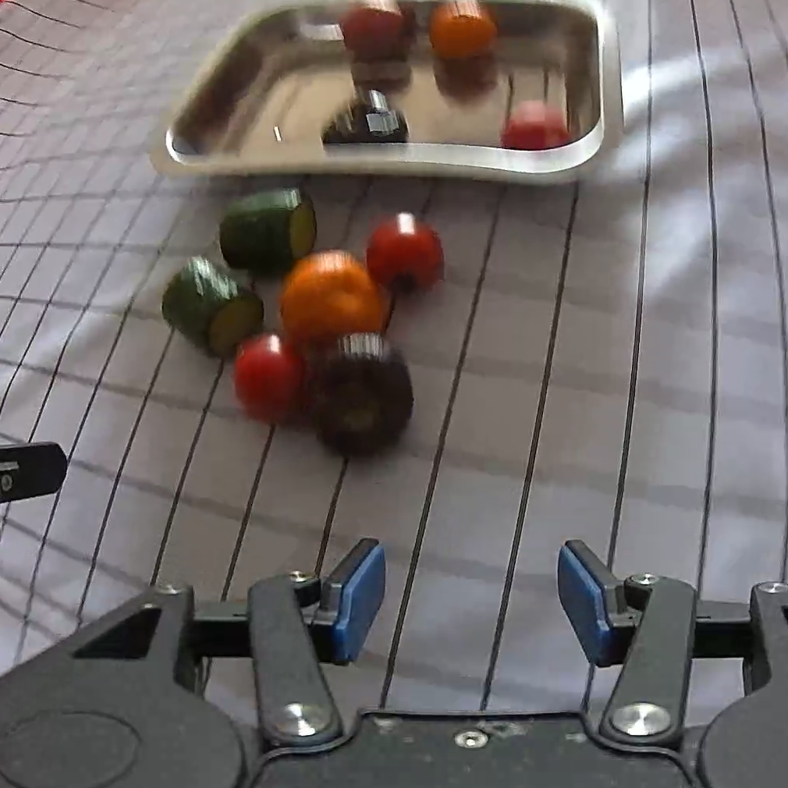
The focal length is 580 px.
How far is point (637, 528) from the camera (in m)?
0.214
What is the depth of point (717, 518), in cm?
21.3
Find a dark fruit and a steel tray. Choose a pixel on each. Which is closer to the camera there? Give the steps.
Dark fruit: pixel (360, 392), depth ≈ 21.1 cm
Steel tray: pixel (605, 86), depth ≈ 26.5 cm
Comparison: 21.1 < 26.5
Answer: dark fruit
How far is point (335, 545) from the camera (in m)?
0.216
